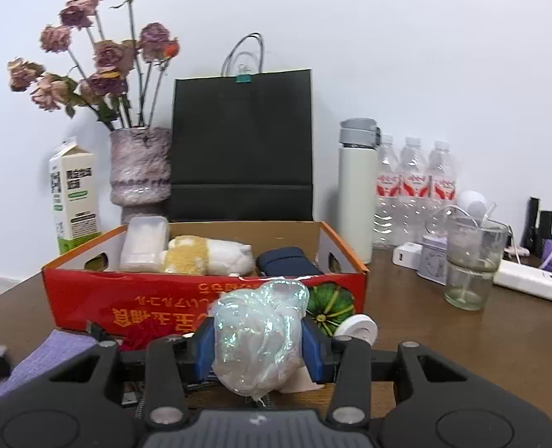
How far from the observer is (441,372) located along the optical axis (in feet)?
0.237

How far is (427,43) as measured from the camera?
530mm

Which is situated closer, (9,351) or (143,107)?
(9,351)

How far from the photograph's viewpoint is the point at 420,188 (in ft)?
1.801

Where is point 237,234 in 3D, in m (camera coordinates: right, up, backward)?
(-0.059, -0.016, -0.472)

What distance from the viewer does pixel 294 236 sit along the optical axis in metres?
0.474

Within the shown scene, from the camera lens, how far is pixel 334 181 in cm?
61.4

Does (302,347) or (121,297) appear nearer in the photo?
(302,347)

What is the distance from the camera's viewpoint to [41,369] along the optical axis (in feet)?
0.616

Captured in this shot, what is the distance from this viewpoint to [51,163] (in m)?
0.451

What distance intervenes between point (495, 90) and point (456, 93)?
0.119 m

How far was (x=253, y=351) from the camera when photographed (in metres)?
0.122

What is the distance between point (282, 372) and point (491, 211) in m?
0.688

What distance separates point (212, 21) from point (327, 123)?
0.336m

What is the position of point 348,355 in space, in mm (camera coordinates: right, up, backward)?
(22, -38, -83)

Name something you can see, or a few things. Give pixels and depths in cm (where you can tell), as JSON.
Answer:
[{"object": "glass cup", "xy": [470, 263]}, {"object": "white flask", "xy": [356, 184], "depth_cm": 46.6}, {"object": "crumpled iridescent plastic bag", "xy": [258, 338], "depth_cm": 12.4}, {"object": "white round lid", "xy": [360, 326], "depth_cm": 23.8}]

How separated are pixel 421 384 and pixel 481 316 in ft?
1.092

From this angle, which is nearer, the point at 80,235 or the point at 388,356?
the point at 388,356
